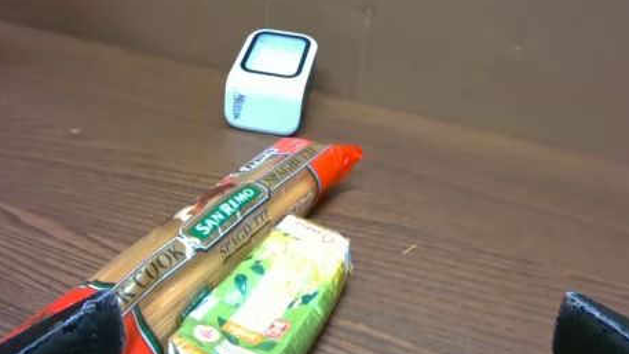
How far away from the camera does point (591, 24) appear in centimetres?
48.5

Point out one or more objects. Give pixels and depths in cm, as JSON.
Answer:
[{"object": "plain brown wall", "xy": [519, 17], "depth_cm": 50.8}]

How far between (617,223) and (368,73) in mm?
344

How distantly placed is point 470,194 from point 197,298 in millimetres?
292

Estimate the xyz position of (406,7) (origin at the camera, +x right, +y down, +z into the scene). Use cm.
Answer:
(11.7, -21.4, 54.9)

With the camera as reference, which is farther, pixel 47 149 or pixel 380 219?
pixel 47 149

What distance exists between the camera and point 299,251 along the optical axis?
0.31 m

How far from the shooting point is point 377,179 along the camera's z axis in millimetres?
458

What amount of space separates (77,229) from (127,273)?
0.13m

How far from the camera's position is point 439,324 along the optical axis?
0.31 metres

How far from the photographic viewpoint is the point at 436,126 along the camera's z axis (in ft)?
1.91

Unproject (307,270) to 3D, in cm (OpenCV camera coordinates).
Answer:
(-0.4, 6.1, 29.6)

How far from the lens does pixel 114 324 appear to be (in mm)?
97

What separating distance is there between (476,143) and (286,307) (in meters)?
0.37

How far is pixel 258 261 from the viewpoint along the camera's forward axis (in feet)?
0.99

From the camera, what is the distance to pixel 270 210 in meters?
0.33

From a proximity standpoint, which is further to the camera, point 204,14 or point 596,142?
point 204,14

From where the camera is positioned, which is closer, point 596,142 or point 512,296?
point 512,296
